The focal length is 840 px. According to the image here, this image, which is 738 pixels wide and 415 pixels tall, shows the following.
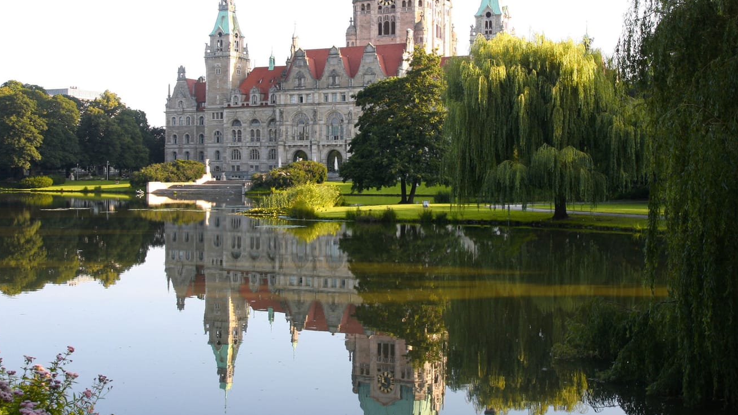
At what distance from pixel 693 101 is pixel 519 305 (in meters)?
6.77

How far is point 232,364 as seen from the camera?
11291 mm

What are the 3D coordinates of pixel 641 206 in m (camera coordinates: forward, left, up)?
(39.52, -13.07, 0.05)

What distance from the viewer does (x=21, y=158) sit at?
7634 cm

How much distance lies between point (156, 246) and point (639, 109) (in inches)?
703

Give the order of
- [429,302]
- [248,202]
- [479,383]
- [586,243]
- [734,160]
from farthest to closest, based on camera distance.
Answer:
[248,202] → [586,243] → [429,302] → [479,383] → [734,160]

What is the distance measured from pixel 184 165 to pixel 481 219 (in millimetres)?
44816

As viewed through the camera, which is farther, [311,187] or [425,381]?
[311,187]

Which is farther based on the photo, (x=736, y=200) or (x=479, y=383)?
(x=479, y=383)

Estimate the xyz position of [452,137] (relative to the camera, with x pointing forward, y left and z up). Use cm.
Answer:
(2967, -298, 251)

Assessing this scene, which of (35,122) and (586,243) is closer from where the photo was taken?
(586,243)

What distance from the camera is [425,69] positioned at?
46496 millimetres

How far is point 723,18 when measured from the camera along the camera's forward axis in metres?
9.27

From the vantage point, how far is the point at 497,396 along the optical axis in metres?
9.77

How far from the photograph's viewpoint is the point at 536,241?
25.6 meters

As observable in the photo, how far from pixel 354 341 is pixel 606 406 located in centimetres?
433

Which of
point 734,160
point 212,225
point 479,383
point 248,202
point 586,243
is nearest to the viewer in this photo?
point 734,160

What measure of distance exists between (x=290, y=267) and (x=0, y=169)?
6889cm

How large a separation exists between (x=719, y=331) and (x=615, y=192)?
21733 millimetres

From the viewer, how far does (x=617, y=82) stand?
12.6 metres

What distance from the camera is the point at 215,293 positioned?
16.8 metres

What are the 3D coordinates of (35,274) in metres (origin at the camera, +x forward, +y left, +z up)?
(19.05, 7.38, -1.47)

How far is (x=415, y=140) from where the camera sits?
43.9 meters
